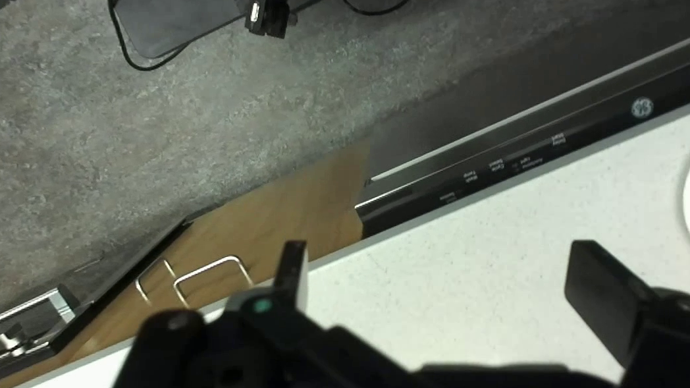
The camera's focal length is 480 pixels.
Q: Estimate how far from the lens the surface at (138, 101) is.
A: ~1452 millimeters
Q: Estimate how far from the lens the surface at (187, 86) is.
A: ~1423 millimeters
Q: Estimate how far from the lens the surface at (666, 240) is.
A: ~495 millimeters
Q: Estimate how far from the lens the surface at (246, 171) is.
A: ~1486 millimeters
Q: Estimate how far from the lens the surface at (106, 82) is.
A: ~1444 millimeters
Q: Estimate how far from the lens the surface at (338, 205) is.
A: ~767 millimeters
